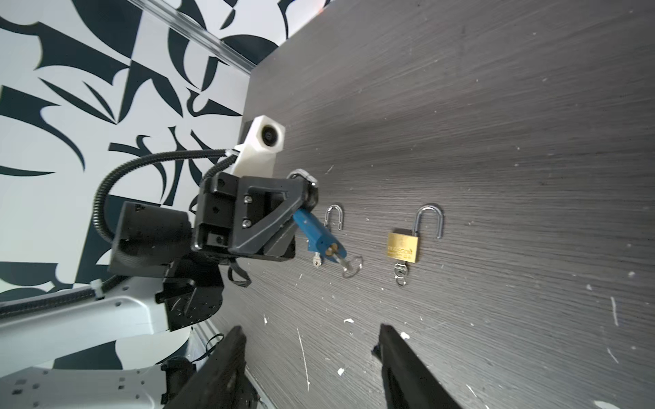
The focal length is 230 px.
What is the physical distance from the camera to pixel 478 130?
0.23m

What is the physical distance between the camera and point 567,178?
0.18m

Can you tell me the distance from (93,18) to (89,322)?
682mm

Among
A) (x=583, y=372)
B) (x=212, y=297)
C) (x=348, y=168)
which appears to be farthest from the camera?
(x=348, y=168)

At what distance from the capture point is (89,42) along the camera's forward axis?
544 mm

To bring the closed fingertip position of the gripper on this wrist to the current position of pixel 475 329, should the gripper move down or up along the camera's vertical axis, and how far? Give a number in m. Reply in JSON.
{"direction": "down", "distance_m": 0.051}

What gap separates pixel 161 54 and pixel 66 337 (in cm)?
68.2

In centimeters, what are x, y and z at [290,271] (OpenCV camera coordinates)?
(-4.0, 10.8, 40.9)

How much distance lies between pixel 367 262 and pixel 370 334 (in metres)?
0.08

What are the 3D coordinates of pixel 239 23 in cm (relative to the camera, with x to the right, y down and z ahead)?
(-20.2, -47.4, 62.7)

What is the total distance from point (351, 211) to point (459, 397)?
0.700 ft

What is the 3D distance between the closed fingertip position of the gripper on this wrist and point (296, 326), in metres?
0.31

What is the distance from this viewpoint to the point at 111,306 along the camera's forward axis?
0.25 meters

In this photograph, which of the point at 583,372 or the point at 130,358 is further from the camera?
the point at 130,358

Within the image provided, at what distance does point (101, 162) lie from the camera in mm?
567

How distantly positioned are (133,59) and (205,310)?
66.2cm

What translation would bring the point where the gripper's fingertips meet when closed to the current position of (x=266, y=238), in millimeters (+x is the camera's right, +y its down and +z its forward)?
(-38, -26, 97)

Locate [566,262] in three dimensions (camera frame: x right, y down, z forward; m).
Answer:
(0.189, 0.038, 0.170)

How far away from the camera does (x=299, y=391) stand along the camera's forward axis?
0.34 m

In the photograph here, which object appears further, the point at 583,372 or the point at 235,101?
the point at 235,101

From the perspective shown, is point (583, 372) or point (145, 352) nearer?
point (583, 372)

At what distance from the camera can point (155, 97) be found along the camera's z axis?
63.3 centimetres

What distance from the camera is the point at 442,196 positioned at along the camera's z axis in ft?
0.80

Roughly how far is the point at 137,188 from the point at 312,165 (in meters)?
0.51

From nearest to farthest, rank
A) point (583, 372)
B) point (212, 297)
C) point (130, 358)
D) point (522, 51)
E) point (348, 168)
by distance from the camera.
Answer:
point (583, 372)
point (522, 51)
point (212, 297)
point (348, 168)
point (130, 358)

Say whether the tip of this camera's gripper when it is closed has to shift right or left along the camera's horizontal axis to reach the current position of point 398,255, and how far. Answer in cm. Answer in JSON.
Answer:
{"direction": "right", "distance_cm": 9.7}

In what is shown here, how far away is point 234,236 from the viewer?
0.650 ft
